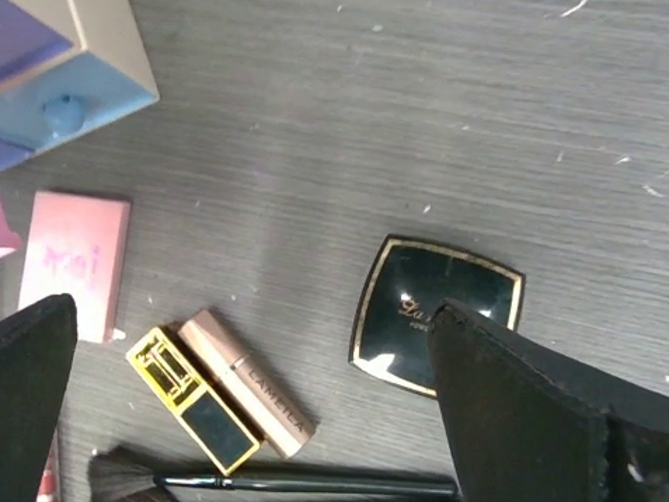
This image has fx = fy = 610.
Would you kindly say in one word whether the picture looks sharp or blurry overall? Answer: Blurry
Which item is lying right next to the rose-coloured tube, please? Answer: The gold and black case
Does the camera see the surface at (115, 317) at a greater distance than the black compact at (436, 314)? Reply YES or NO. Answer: YES
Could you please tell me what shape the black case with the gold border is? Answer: It is roughly square with rounded corners and slightly curved sides.
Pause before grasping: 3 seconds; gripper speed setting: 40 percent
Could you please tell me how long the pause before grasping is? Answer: 3 seconds
